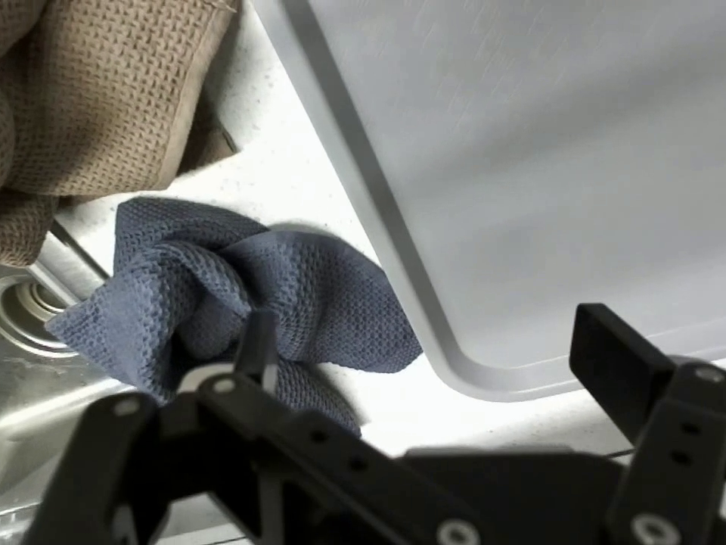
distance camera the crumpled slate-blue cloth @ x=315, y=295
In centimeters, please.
32.7 centimeters

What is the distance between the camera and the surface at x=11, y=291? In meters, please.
0.530 meters

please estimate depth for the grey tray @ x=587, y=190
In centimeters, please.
30.2 centimeters

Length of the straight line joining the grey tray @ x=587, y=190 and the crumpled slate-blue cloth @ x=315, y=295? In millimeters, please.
158 millimeters

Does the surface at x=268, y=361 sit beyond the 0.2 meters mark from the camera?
no

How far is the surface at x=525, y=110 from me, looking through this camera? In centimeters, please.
27.5 centimeters

